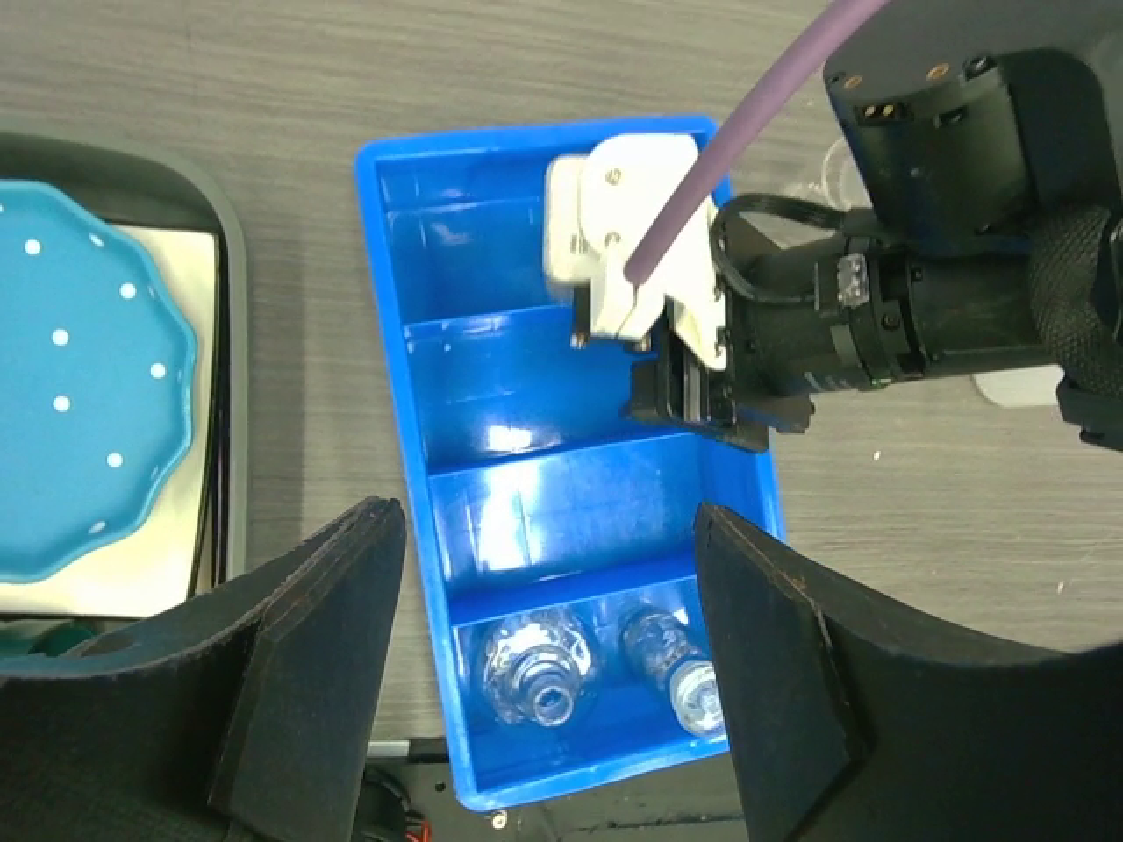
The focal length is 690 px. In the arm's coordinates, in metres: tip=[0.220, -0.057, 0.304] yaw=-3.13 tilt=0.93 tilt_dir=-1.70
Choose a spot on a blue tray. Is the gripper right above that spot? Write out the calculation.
Blue tray: pixel (551, 500)
Where the gripper would land: (468, 473)
Offset right in the image ≈ 0.055 m
Offset up in the image ≈ -0.019 m
Image right, in the arm's axes = (cos(yaw), sin(yaw)) = (cos(-3.13), sin(-3.13)) = (-1.000, -0.012)
Image up, in the arm's axes = (-sin(yaw), cos(yaw)) = (0.012, -1.000)
Move = offset right * image right + offset up * image up = 0.055 * (-1.000, -0.012) + (-0.019) * (0.012, -1.000) = (-0.055, 0.018) m
Goal = tip + move = (0.220, -0.057) + (-0.055, 0.018) = (0.165, -0.039) m
Length of the move = sqrt((-0.055)^2 + 0.018^2) = 0.058 m
Lined up (within 0.02 m)? 0.058 >= 0.02, so no
